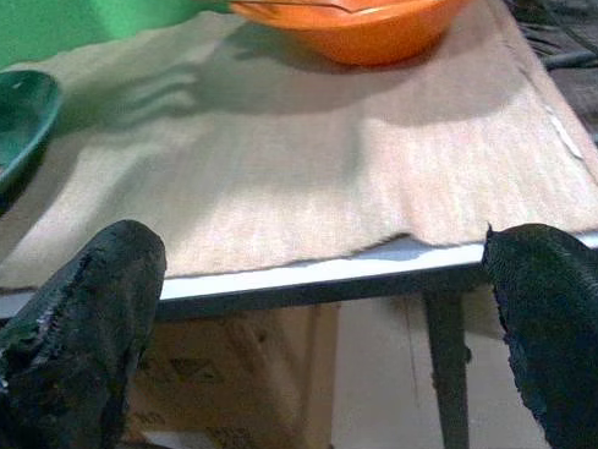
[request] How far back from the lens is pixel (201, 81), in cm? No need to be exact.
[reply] 37 centimetres
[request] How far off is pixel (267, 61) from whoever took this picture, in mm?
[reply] 368 millimetres
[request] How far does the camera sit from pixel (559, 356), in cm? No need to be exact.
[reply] 8 centimetres
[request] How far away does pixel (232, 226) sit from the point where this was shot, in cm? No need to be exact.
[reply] 25 centimetres
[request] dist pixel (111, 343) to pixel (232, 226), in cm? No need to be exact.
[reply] 18 centimetres
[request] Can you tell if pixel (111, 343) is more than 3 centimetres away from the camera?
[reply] yes
